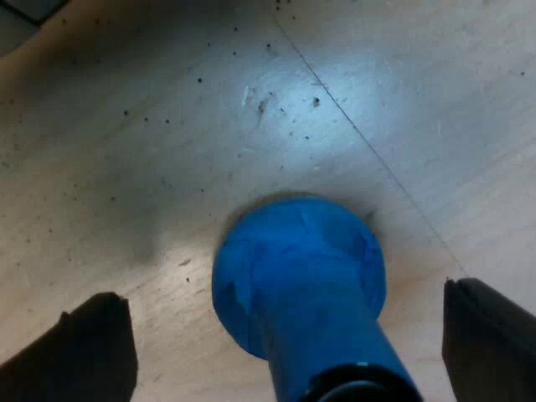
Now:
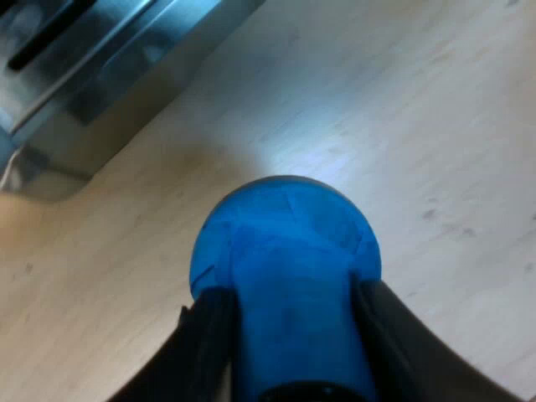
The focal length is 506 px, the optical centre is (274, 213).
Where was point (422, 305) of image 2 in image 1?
out of view
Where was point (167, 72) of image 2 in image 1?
out of view
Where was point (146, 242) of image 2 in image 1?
[141, 150]
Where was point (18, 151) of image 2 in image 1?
out of view
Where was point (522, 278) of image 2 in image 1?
out of view
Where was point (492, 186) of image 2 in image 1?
out of view
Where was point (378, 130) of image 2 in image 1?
out of view
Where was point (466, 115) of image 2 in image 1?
out of view
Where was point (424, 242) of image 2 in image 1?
out of view
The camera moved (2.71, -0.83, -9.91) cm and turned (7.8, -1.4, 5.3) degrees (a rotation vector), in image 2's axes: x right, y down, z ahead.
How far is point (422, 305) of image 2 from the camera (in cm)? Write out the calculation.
Match in image 1: out of view, so can't triangulate
Estimated depth ≈ 26.2 cm
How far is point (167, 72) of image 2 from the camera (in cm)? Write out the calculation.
Match in image 1: out of view, so can't triangulate
Estimated depth ≈ 19.1 cm
